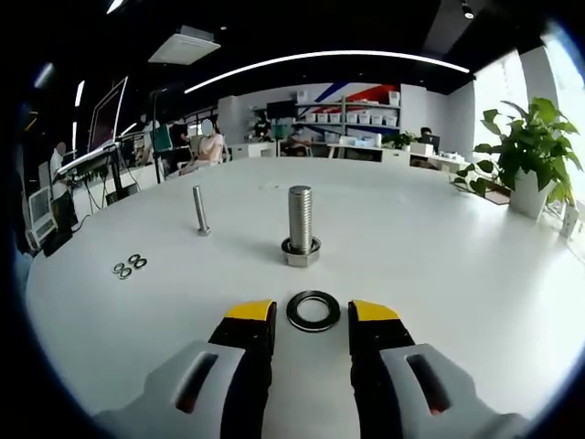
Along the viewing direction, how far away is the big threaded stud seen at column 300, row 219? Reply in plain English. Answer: The big threaded stud seen at column 300, row 219 sits about 15.4 cm away.
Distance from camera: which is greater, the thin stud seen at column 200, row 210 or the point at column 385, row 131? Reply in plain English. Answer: It would be the point at column 385, row 131.
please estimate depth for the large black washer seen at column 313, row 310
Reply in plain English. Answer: 12.4 cm from the camera.
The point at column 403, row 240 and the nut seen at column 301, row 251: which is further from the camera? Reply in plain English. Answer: The point at column 403, row 240 is further.
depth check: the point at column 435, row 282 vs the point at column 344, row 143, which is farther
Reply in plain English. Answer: I'd go with the point at column 344, row 143.
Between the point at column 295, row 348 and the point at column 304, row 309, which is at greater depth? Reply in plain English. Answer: The point at column 304, row 309 sits farther back.
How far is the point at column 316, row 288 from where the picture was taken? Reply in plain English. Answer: Maybe 14.6 cm.
